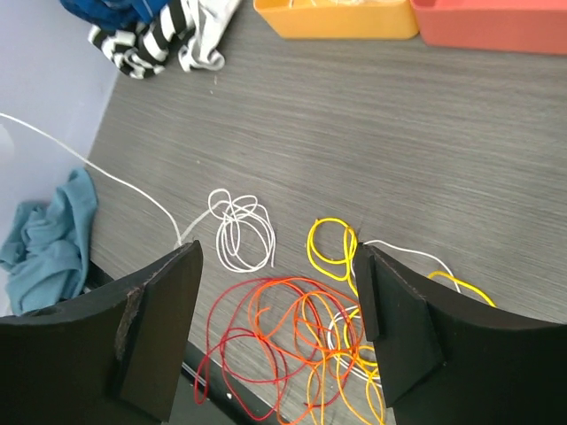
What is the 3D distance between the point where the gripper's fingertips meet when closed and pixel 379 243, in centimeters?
21.1

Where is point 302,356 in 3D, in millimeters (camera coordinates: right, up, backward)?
(18, -150, -358)

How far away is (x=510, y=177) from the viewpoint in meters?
0.291

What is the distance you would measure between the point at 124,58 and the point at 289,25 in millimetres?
293

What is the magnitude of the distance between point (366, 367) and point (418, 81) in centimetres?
28.0

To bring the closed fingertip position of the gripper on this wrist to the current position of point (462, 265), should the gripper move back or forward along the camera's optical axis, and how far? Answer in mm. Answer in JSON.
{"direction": "forward", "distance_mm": 150}

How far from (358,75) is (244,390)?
371 mm

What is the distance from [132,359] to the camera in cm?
8.4

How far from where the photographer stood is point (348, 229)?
1.150 feet

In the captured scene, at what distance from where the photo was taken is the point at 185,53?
0.496 m

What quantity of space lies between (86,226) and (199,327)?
287 mm

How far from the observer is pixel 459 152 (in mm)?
314

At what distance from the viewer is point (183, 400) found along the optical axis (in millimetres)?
424

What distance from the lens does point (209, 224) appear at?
45.0 centimetres

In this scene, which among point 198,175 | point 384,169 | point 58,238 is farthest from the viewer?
point 58,238

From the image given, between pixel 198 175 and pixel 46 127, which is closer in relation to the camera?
pixel 198 175

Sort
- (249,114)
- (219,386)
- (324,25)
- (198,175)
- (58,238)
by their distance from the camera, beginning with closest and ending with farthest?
1. (324,25)
2. (219,386)
3. (249,114)
4. (198,175)
5. (58,238)

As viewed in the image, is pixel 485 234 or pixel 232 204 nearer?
pixel 485 234

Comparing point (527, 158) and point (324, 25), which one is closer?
point (527, 158)

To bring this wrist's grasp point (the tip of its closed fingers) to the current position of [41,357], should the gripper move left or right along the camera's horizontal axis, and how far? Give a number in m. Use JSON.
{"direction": "left", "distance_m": 0.036}

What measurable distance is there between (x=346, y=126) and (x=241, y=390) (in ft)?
1.042

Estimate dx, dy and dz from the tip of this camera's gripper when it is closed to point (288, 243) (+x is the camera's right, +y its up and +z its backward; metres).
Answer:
(0.007, -0.017, -0.239)

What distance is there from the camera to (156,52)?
19.79 inches

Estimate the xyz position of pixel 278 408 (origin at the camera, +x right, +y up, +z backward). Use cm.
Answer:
(-0.6, -20.6, -36.1)

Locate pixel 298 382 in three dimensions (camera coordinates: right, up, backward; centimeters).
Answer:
(1.4, -17.5, -35.6)

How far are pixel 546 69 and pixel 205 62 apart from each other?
381 mm

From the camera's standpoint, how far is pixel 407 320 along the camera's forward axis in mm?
93
